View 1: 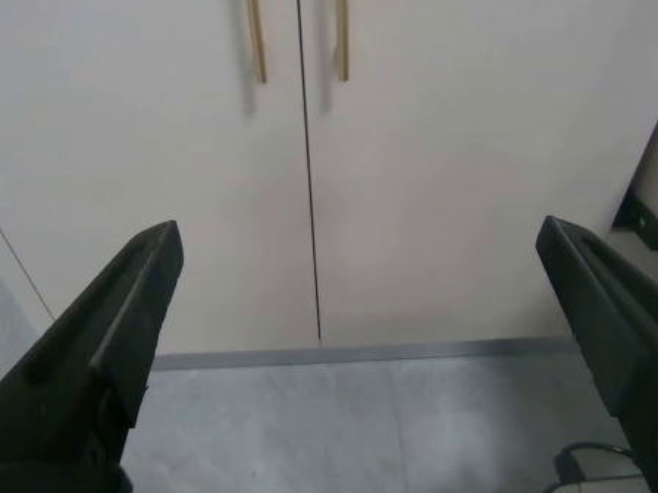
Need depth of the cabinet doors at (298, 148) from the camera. 55.3 cm
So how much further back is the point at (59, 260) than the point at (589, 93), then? 10.5 cm
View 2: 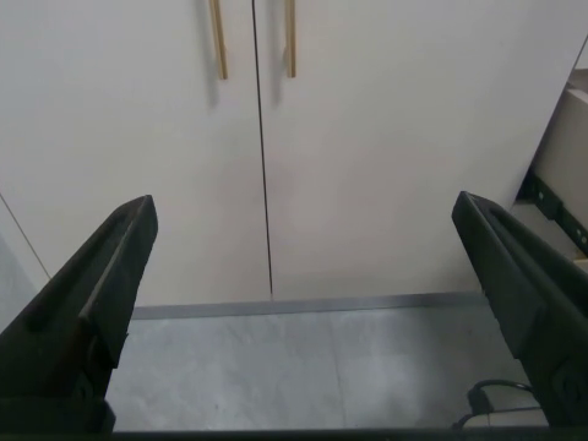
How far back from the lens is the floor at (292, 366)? 78.1 cm
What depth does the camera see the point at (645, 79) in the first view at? 51.9 cm
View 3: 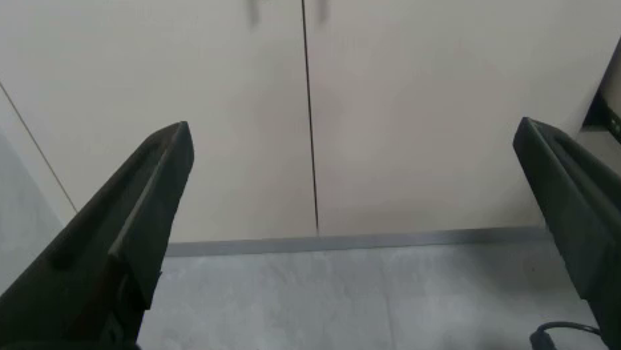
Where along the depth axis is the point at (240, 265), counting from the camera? 87.2 cm
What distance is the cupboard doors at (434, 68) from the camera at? 55.8 cm
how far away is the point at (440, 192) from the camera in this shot 71.3 cm
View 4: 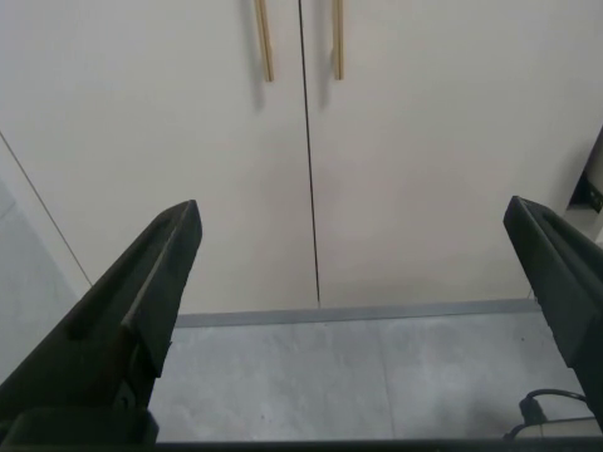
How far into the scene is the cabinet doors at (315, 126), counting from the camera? 54.2 cm
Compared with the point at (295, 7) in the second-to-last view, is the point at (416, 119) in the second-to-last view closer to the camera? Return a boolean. False
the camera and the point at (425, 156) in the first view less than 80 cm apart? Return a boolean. True
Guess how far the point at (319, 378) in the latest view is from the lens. 77.7 cm
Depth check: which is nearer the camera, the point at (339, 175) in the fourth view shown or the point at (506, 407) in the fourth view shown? The point at (339, 175) in the fourth view shown
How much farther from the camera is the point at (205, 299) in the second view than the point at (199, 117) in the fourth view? 21.9 cm
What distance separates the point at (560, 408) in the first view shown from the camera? 78.9 cm
